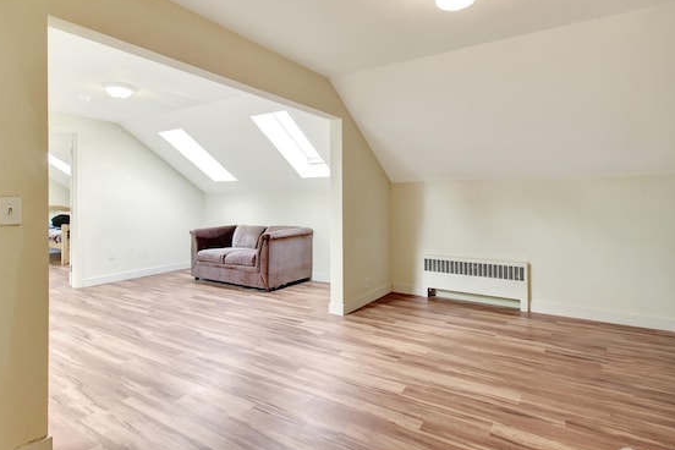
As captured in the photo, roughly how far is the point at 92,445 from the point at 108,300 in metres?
3.07

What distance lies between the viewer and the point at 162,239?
6.15 m

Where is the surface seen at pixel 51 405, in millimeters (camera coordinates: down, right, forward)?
(1046, -1660, 2134)

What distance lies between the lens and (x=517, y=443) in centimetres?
179

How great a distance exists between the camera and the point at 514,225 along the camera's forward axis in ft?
12.9

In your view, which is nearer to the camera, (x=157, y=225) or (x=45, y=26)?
(x=45, y=26)

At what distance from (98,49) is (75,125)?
270 centimetres

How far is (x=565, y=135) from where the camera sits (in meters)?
3.20

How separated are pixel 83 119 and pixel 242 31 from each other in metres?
3.87

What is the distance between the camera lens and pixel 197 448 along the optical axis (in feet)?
5.79

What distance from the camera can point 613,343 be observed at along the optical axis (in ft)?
9.85

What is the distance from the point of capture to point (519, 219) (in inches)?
153

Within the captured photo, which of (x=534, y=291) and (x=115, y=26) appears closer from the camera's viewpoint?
(x=115, y=26)

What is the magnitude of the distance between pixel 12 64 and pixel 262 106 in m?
2.90

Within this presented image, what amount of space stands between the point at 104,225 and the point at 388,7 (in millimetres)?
5027

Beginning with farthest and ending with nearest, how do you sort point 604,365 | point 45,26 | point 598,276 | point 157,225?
point 157,225
point 598,276
point 604,365
point 45,26

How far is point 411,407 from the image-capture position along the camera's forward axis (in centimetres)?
210

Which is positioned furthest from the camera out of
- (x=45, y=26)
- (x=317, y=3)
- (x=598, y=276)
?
(x=598, y=276)

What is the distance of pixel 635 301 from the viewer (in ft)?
11.1

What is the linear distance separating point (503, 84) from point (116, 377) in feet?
12.0

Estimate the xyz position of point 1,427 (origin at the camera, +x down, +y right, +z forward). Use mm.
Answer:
(844, -1403, 1536)

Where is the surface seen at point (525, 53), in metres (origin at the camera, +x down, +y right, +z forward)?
(-1.30, 1.42, 2.72)

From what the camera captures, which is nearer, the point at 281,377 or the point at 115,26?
the point at 115,26
